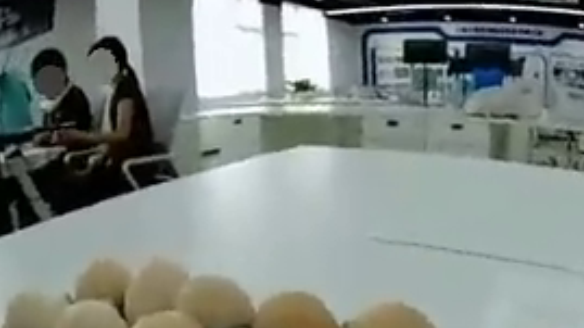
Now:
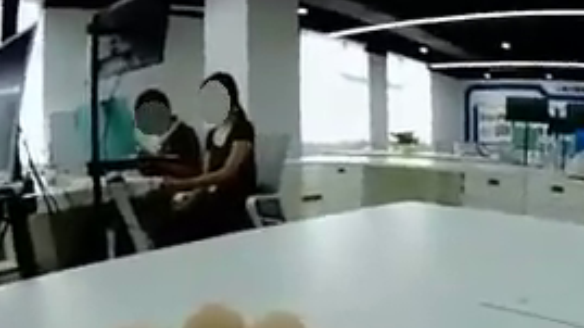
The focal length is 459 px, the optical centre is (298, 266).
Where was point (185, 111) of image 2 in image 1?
[78, 76]
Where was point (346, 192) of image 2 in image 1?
[243, 143]
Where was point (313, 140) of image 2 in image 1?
[209, 94]
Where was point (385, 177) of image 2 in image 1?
[283, 125]
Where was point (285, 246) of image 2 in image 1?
[182, 200]
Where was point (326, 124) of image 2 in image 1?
[222, 78]
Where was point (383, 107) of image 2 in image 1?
[279, 56]
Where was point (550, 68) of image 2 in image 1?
[449, 10]
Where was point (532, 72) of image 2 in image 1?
[431, 15]
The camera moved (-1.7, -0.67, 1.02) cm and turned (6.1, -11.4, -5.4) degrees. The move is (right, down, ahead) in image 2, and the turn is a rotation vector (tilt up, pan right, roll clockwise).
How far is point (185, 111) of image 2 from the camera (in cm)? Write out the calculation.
Same point in image 1: (78, 76)
Lens distortion: too large to triangulate
Estimated depth ≈ 510.7 cm
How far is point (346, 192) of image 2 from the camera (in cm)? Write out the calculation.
Same point in image 1: (243, 143)
Lens distortion: small
Corrected for the turn = (243, 143) rotated by (-6.1, 11.4, 5.4) degrees = (344, 194)
Shift in x = 344 − 346 = -2 px, too small to triangulate
Estimated depth ≈ 344.0 cm
